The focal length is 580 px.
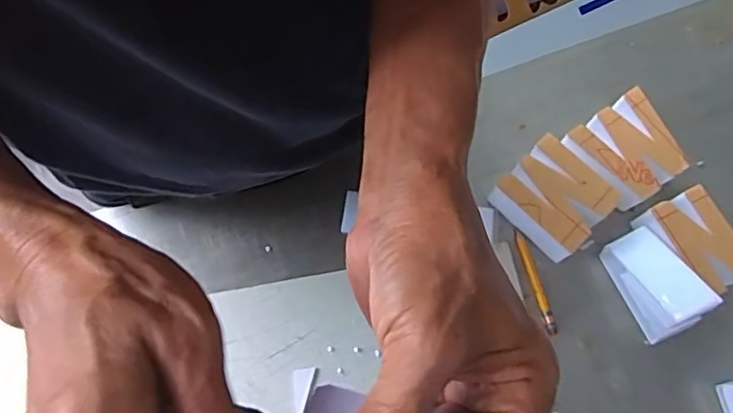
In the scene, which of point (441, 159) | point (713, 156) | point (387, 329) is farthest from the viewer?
point (713, 156)

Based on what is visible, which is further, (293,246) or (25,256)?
(293,246)

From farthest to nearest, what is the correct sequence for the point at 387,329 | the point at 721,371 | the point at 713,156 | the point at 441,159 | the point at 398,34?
the point at 713,156 → the point at 721,371 → the point at 398,34 → the point at 441,159 → the point at 387,329

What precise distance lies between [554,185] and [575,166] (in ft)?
0.088

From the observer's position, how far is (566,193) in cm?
48.9

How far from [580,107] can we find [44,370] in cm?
53.9

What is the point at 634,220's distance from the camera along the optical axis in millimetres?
513

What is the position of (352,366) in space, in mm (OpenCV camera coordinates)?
(-11, 128, 482)

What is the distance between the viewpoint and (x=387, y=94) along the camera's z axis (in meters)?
0.267

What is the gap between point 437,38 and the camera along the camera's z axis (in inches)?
10.35

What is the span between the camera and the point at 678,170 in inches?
19.22

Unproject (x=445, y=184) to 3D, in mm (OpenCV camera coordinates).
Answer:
(31, -9, 227)

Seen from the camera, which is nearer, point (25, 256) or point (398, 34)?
point (25, 256)

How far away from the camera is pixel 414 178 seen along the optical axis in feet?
0.753

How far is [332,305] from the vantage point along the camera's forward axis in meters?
0.500

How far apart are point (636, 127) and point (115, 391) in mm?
469

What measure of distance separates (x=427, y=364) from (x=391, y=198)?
0.222ft

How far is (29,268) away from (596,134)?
0.441m

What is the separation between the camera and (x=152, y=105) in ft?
0.949

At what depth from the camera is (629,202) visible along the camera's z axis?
491 millimetres

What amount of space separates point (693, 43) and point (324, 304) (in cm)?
44.1

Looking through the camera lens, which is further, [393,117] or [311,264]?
[311,264]

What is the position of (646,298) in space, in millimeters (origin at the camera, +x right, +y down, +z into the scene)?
(224, 72, 467)
